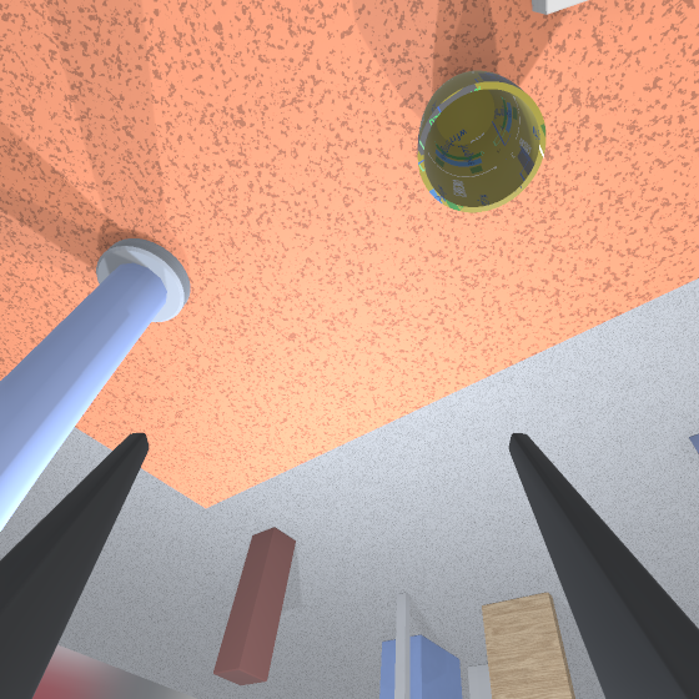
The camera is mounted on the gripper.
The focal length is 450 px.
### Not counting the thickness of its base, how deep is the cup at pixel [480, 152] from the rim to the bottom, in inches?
~3.9 in

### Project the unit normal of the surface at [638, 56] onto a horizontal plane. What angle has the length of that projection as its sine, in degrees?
~0°

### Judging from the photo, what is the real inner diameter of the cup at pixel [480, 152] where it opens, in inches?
~2.6 in

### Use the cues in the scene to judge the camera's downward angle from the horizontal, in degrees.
~50°

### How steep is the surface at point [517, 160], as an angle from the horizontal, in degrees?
~88°

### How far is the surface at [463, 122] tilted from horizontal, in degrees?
~0°

